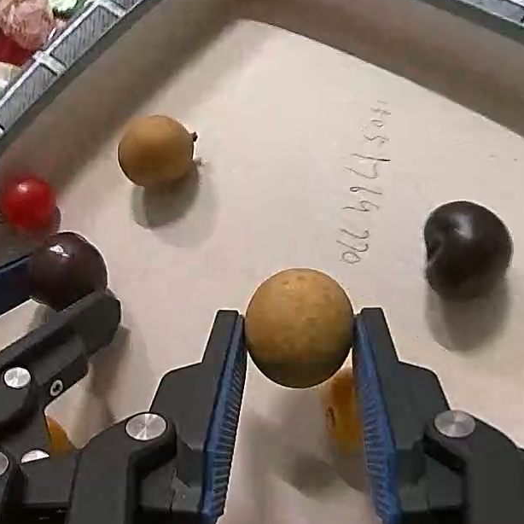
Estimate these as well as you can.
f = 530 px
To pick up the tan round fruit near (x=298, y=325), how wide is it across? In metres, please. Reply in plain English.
The tan round fruit near (x=298, y=325) has a width of 0.023 metres.
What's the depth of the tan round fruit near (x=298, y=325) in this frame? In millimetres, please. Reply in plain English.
The tan round fruit near (x=298, y=325) lies at roughly 109 millimetres from the camera.
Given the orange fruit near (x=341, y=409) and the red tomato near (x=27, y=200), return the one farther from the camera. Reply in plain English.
Of the orange fruit near (x=341, y=409) and the red tomato near (x=27, y=200), the one farther from the camera is the red tomato.
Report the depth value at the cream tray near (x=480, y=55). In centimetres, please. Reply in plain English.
The camera sees the cream tray near (x=480, y=55) at a depth of 16.6 centimetres.
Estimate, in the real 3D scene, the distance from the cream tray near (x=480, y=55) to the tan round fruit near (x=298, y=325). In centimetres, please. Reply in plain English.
The segment joining the cream tray near (x=480, y=55) and the tan round fruit near (x=298, y=325) has a length of 11.2 centimetres.
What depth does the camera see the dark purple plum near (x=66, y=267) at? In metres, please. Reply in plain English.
The camera sees the dark purple plum near (x=66, y=267) at a depth of 0.149 metres.
